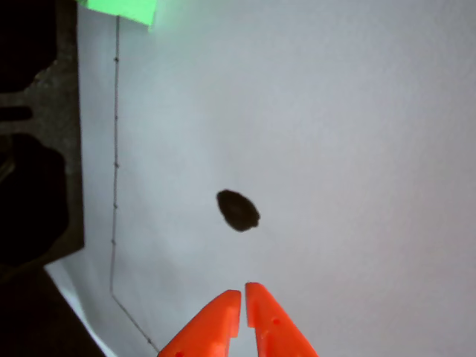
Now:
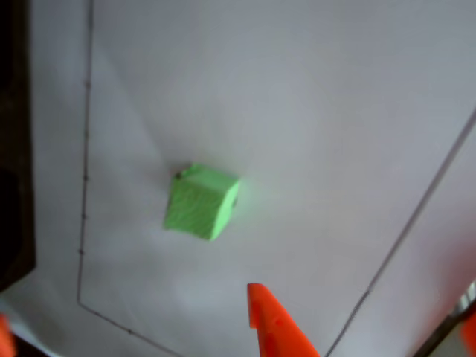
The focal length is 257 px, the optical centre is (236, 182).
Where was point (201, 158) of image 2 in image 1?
moved
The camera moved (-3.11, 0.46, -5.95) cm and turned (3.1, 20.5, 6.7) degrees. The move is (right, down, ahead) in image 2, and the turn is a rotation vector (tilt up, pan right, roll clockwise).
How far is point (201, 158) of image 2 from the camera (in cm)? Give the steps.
Same point in image 1: it moved, so can't triangulate
Depth by eye: about 16.7 cm
